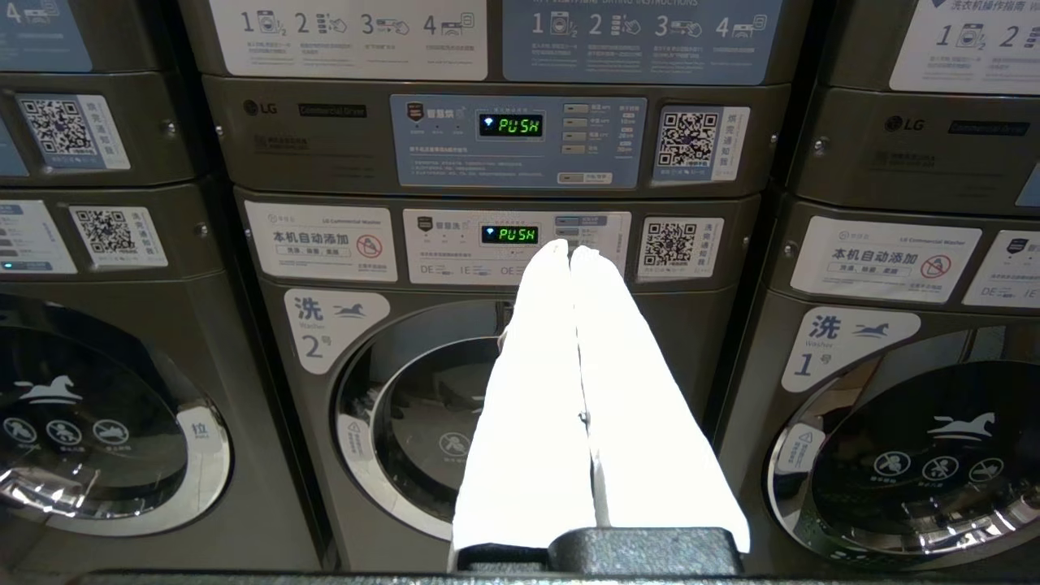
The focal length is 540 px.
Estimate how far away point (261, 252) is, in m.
0.696
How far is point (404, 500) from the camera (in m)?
0.927
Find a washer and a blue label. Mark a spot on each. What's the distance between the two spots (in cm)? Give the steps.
Washer: at (875, 439), depth ≈ 82.8 cm
Blue label: at (590, 41), depth ≈ 55.0 cm
Offset in the image plane ≈ 67.9 cm
Depth offset = 82.8 − 55.0 = 27.8 cm
Total distance = √(offset in the image plane² + depth offset²) = √(67.9² + 27.8²) = 73.4 cm
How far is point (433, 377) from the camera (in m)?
0.812
